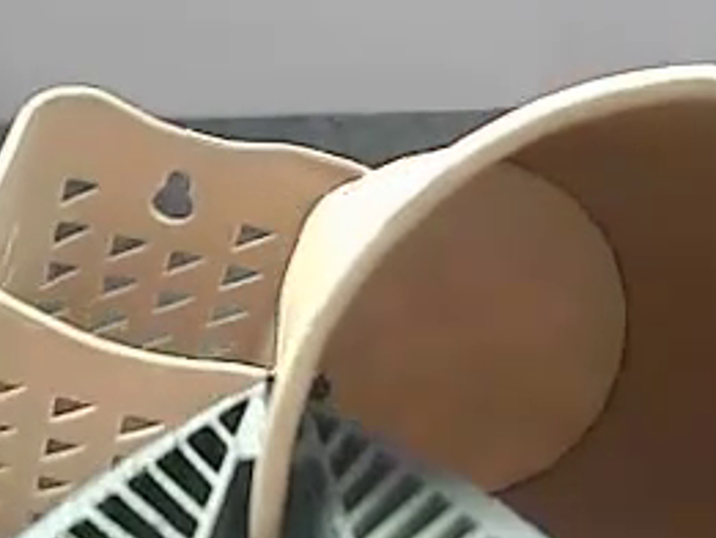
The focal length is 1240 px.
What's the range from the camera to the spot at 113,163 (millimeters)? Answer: 315 mm.
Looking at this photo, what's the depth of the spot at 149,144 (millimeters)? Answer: 312 mm.
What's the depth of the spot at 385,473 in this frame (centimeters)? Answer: 11.9 cm.
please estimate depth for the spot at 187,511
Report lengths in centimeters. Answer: 11.5 cm.
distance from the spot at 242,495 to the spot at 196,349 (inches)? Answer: 9.4 in.
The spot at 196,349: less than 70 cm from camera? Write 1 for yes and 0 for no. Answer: 1
